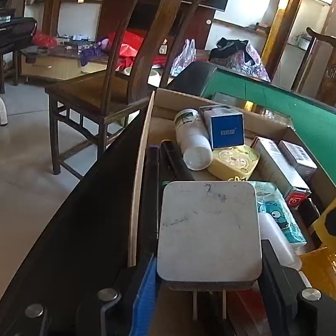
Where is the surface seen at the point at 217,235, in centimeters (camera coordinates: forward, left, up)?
(10.3, -2.0, -2.8)

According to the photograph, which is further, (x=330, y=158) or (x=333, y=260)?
(x=330, y=158)

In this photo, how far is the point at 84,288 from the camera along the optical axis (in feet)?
0.484

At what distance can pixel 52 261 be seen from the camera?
0.521 ft

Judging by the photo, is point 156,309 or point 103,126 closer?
point 156,309

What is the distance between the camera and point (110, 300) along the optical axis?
7.7cm

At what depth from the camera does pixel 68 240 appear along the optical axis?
0.575ft

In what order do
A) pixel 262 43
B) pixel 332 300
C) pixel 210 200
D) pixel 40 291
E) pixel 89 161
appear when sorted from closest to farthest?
1. pixel 332 300
2. pixel 210 200
3. pixel 40 291
4. pixel 89 161
5. pixel 262 43

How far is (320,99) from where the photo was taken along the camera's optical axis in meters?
1.167

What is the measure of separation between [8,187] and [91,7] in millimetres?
1918

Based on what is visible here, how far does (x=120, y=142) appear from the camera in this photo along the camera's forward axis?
288 millimetres

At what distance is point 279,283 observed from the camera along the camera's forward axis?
0.253 ft

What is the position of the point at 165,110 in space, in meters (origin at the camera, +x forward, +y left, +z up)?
(0.324, 0.004, 0.073)

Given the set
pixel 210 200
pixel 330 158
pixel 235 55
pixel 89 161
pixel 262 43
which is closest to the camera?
pixel 210 200

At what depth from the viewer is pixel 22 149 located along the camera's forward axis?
1.414 metres

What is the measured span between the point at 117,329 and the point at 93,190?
16.5 cm

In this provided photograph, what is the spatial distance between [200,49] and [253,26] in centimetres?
51.0

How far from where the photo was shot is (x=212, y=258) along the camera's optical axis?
9.7cm

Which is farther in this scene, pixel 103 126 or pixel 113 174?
pixel 103 126

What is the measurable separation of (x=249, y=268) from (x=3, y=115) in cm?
195.3

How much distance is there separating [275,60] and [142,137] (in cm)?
211.4

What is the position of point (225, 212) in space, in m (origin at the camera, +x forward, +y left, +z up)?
(0.108, -0.024, -0.019)

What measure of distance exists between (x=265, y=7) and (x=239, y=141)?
2.144 metres
